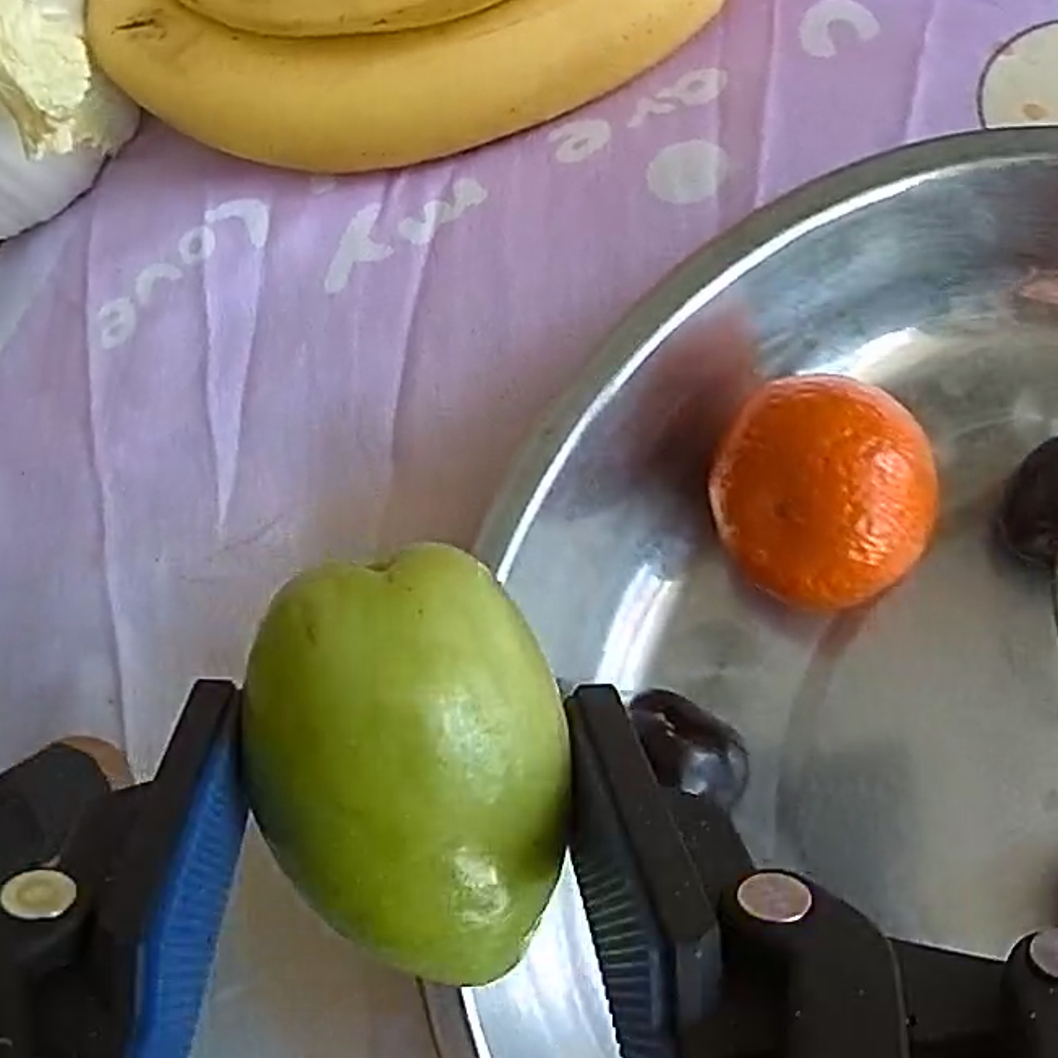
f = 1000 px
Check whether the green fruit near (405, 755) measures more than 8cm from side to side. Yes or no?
no
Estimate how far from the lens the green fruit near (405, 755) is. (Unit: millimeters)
about 98mm
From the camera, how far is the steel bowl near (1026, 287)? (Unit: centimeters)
about 16.9cm
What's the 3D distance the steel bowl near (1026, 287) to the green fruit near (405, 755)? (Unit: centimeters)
about 15.8cm
